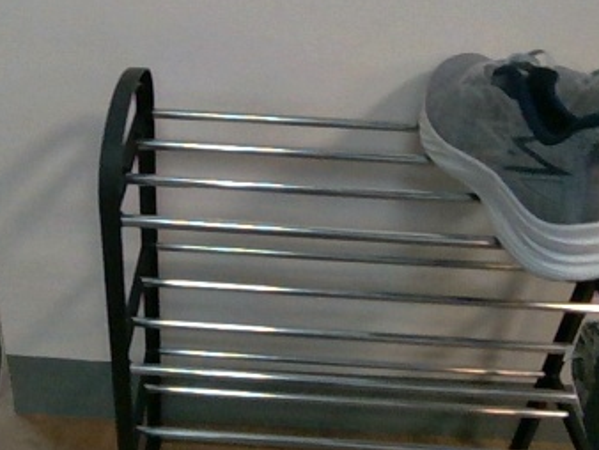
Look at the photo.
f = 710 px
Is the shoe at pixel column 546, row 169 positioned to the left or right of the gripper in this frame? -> Right.
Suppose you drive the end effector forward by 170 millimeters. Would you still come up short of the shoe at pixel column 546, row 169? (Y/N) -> Y.
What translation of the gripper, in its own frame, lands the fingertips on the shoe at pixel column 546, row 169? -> 203 millimeters to the right, 147 millimeters down, 320 millimeters forward.
